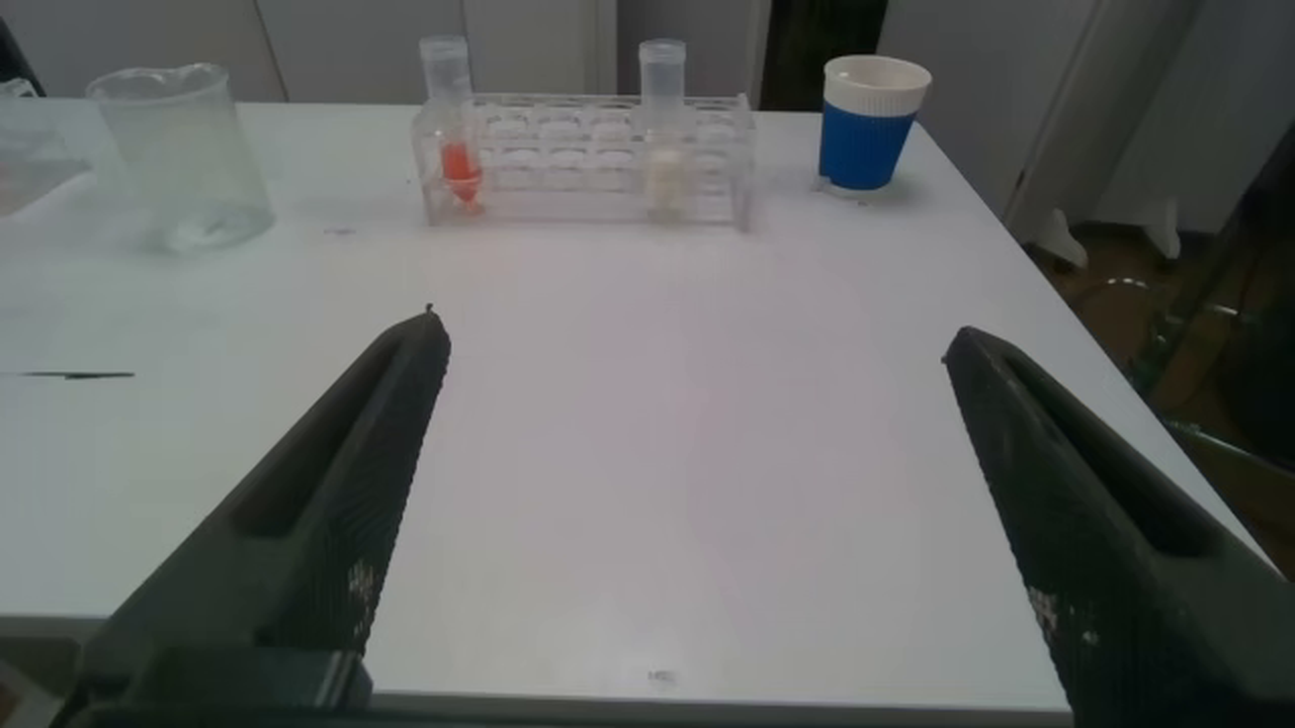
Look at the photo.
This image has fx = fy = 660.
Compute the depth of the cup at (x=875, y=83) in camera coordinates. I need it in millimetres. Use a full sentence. In this image, the depth of the cup at (x=875, y=83) is roughly 495mm.
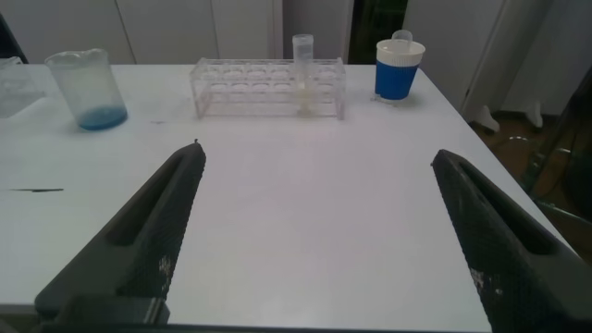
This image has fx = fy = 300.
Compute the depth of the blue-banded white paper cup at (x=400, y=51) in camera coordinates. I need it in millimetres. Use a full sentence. In this image, the depth of the blue-banded white paper cup at (x=400, y=51) is roughly 487mm.
